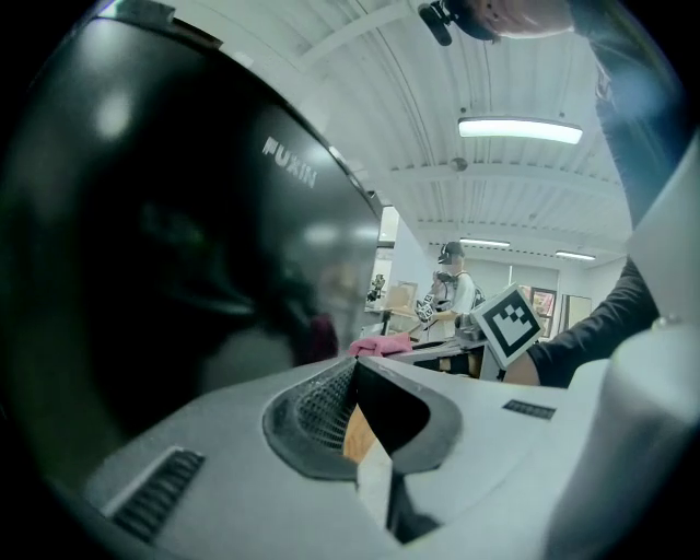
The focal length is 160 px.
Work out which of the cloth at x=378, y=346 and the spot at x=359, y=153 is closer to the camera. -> cloth at x=378, y=346
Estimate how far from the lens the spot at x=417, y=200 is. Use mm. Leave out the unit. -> 3034
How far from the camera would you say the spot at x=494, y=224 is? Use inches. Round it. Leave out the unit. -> 116
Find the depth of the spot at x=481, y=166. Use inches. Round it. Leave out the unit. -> 63
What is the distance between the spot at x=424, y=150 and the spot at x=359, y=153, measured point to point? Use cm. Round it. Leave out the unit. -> 87
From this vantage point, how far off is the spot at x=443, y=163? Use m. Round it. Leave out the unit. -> 1.89
